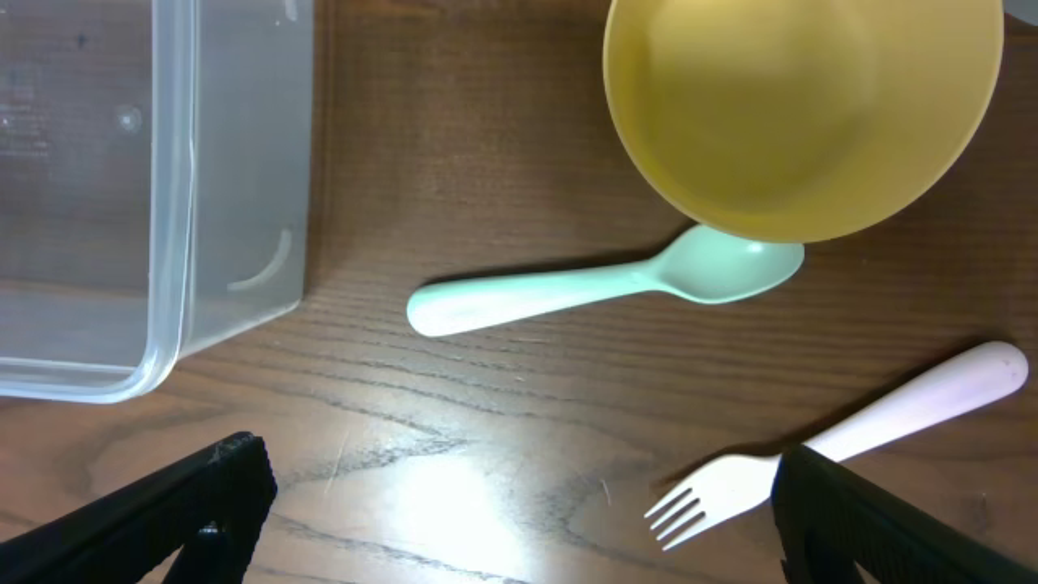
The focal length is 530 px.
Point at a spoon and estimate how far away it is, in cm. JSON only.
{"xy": [716, 268], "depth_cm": 20.9}
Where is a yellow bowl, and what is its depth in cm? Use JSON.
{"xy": [798, 106], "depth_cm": 20.5}
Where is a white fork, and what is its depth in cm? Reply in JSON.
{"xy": [978, 375], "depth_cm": 20.5}
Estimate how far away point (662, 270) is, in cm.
21.2
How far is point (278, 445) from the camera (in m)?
0.244
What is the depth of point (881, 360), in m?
0.214
